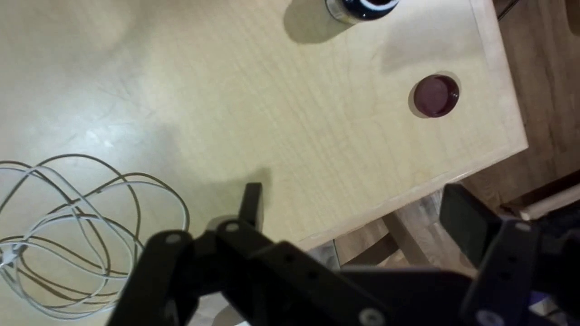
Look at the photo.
How far does the camera sit from the spot at x=132, y=285?
8.7 cm

depth of the dark red lid located at x=435, y=95
32.4 cm

The spot at x=108, y=181 is how far from the camera?
33.6 cm

